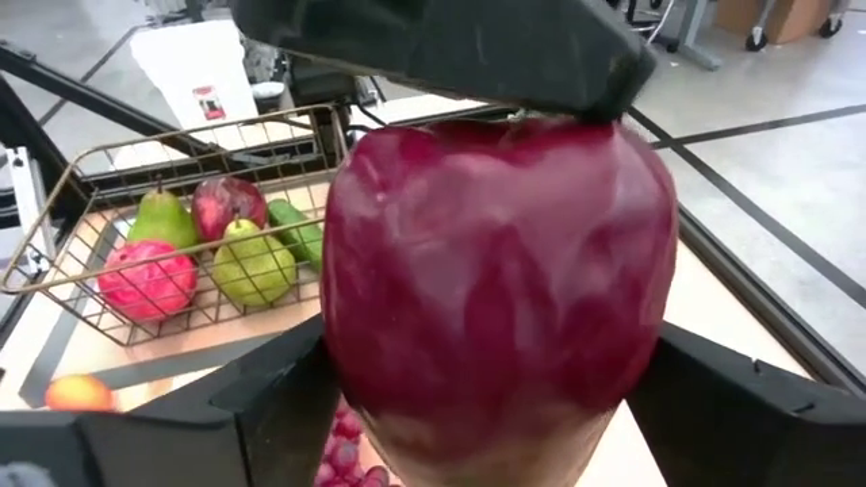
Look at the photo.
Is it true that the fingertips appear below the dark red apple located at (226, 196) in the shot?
Yes.
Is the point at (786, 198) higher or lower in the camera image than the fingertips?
Higher.
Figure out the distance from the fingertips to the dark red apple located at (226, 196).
17.1 inches.
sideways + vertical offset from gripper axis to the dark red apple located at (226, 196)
Left by 9.3 inches and down by 2.3 inches.
